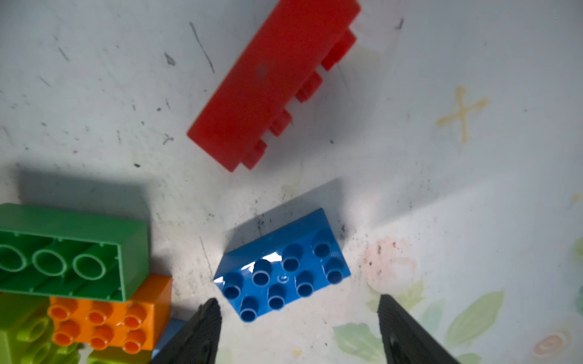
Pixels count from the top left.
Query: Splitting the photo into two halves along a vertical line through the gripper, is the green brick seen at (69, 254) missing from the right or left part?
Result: right
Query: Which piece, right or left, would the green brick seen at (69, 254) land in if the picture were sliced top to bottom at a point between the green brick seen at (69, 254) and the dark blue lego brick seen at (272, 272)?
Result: left
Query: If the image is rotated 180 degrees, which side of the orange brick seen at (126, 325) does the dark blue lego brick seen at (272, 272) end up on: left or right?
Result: left
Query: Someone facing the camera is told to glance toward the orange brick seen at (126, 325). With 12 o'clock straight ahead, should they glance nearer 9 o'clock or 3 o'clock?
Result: 3 o'clock
